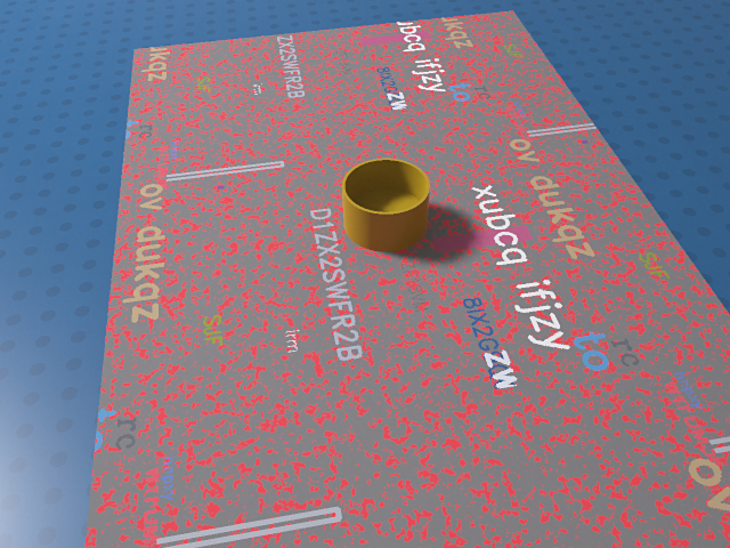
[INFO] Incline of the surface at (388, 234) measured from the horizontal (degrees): 90
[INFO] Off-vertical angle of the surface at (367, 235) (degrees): 0
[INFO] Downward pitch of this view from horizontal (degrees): 46
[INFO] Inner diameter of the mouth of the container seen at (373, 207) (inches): 1.5
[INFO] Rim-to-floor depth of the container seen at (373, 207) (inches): 0.7
